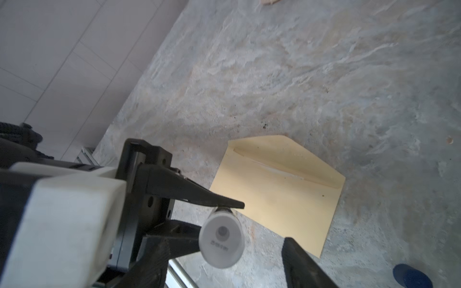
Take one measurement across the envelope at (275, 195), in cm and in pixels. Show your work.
True span ≈ 15.5 cm
Opposite edges: (260, 223), (303, 147)
Apparent span = √((303 − 260)² + (223 − 147)²) = 87 px
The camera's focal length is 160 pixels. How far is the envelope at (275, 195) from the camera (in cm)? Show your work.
Distance from the camera = focal length × true span / apparent span = 160 × 15.5 / 87 = 28.5 cm
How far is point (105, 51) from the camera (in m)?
0.551
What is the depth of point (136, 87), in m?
0.596
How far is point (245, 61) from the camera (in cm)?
42.4
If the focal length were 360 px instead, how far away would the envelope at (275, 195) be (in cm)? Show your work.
Distance from the camera = focal length × true span / apparent span = 360 × 15.5 / 87 = 64.1 cm
